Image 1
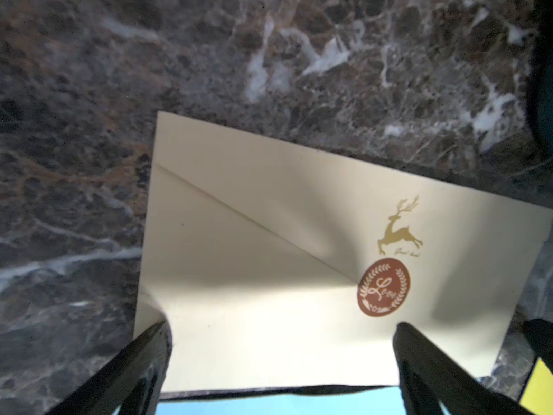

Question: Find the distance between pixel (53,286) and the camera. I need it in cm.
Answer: about 8.3 centimetres

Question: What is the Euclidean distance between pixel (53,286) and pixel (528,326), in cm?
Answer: about 25.1 centimetres

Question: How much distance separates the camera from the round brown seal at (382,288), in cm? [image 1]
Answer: about 11.9 centimetres

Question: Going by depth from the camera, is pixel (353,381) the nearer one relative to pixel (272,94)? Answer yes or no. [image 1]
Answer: no

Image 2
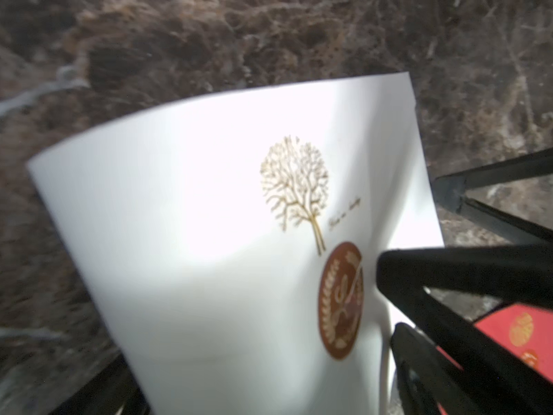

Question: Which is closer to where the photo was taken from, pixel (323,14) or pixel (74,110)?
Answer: pixel (74,110)

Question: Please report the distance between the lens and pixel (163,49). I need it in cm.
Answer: about 8.9 centimetres

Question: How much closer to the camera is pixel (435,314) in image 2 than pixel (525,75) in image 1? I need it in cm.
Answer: 3.8 centimetres

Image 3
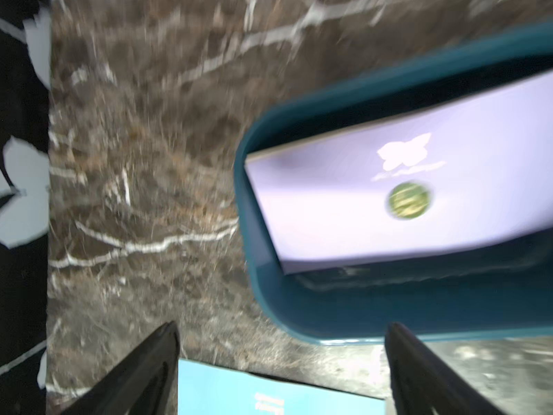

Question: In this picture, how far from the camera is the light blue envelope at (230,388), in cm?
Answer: about 25.6 centimetres

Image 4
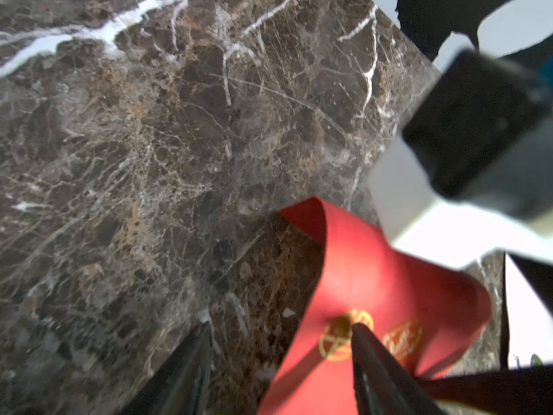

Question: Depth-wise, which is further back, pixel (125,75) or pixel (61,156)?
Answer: pixel (125,75)

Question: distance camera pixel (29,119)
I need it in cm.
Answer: about 11.2 centimetres

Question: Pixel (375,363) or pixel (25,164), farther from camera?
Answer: pixel (25,164)

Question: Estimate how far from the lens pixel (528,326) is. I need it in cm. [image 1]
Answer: about 14.8 centimetres

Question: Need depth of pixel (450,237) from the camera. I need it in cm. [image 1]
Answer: about 12.3 centimetres

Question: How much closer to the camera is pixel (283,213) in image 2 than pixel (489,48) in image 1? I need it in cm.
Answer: 3.5 centimetres

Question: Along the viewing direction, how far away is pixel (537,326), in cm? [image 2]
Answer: about 18.5 centimetres

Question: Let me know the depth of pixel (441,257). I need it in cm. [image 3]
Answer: about 20.2 centimetres

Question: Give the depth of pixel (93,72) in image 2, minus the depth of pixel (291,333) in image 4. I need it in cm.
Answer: -5.8 centimetres

